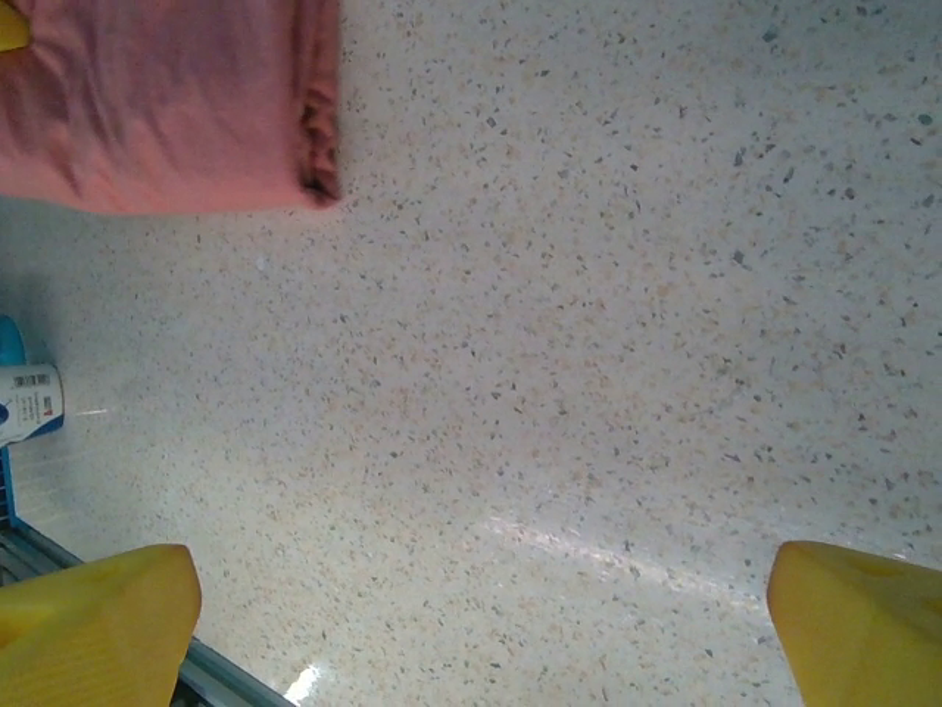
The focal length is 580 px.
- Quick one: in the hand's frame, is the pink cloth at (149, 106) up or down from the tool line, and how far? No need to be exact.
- 6 cm up
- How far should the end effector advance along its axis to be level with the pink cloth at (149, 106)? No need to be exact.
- 25 cm
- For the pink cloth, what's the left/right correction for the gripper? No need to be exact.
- 17 cm to the left
